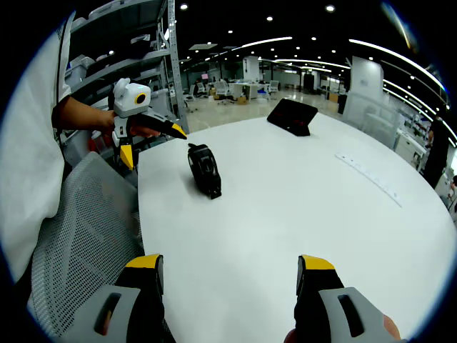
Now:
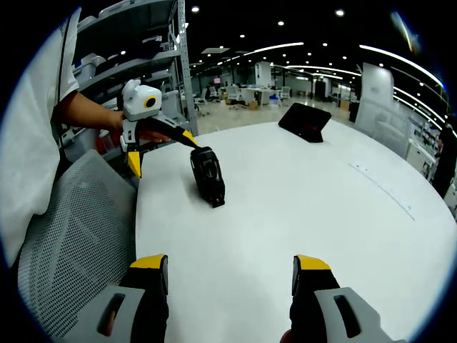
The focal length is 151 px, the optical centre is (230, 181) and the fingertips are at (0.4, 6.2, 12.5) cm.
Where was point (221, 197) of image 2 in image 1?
[218, 189]
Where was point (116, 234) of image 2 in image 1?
[120, 232]
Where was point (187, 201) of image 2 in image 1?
[186, 195]
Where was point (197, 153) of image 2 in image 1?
[194, 150]
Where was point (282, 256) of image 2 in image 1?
[279, 253]
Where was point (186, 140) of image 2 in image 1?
[176, 132]
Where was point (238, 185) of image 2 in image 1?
[232, 180]
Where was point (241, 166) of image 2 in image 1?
[235, 162]
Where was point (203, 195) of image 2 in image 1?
[201, 188]
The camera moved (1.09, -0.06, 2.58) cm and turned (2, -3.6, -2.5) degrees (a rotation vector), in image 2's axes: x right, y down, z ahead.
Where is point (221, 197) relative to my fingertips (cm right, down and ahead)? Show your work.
In image 1: (218, 189)
Lens distortion: small
Corrected for the turn = (218, 189) rotated by (-2, 3.6, 2.5) degrees = (227, 194)
Disparity in x = 227 - 221 = 6 px, too small to triangulate
Depth: about 27.5 cm
Right of the camera = (x - centre x) * depth / focal length = (221 - 230) * 27.5 / 151 = -1.6 cm
Down from the camera = (y - centre y) * depth / focal length = (197 - 181) * 27.5 / 151 = 2.9 cm
From the fingertips = (right, down, depth) - fingertips = (-1.6, 2.9, 27.5) - (0.4, 6.2, 12.5) = (-2.0, -3.3, 15.0) cm
If I closed now, would that point be between the fingertips? no
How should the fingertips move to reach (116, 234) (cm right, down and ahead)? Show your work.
In image 1: (120, 232)
Lens distortion: too large to triangulate
Depth: about 20.4 cm
Right of the camera: about -20.9 cm
Down from the camera: about 9.8 cm
From the fingertips = (right, down, depth) - fingertips = (-20.9, 9.8, 20.4) - (0.4, 6.2, 12.5) = (-21.3, 3.6, 7.9) cm
If I closed now, would that point be between the fingertips? no
